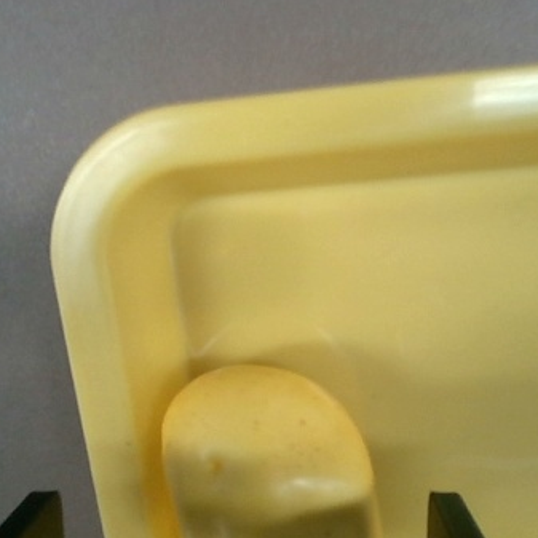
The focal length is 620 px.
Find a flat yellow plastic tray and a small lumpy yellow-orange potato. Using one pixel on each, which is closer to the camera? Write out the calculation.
Flat yellow plastic tray: at (537, 292), depth ≈ 18.4 cm
Small lumpy yellow-orange potato: at (269, 508), depth ≈ 16.1 cm
Comparison: 16.1 < 18.4
Answer: small lumpy yellow-orange potato
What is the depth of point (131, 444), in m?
0.183
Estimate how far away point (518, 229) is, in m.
0.180
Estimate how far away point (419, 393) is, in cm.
19.4
